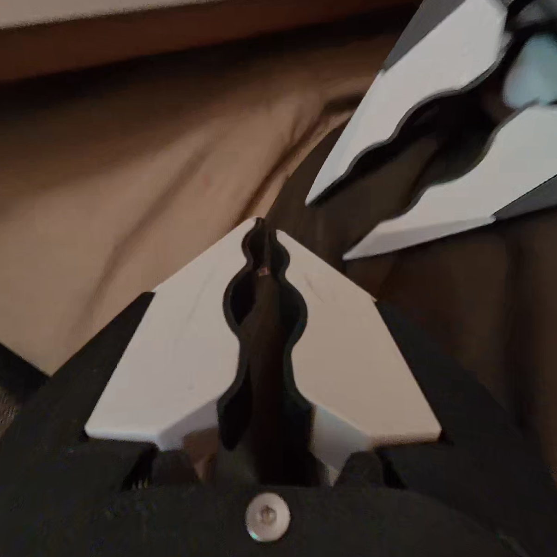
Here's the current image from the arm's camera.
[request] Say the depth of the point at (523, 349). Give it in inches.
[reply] 6.0 inches
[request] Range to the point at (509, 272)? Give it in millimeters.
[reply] 164 millimeters
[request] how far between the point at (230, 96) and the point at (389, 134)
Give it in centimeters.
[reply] 10.1 centimeters
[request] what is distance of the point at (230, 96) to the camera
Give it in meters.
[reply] 0.204 meters
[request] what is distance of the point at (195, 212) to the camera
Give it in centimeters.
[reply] 20.2 centimeters
